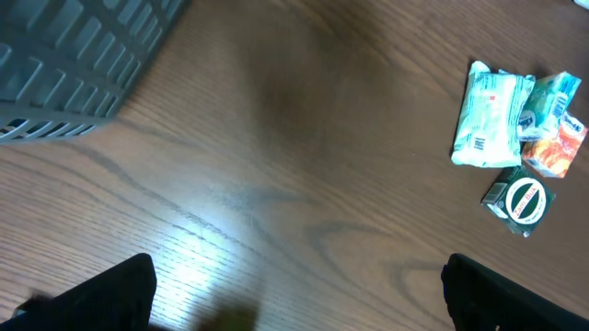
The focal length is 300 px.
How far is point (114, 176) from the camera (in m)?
0.31
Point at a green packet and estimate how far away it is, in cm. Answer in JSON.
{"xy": [518, 198], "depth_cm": 35.5}
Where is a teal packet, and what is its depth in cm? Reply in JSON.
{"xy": [555, 90], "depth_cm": 33.1}
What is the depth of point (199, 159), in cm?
32.2
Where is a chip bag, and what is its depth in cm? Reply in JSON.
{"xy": [488, 148], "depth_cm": 34.3}
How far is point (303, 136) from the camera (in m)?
0.34
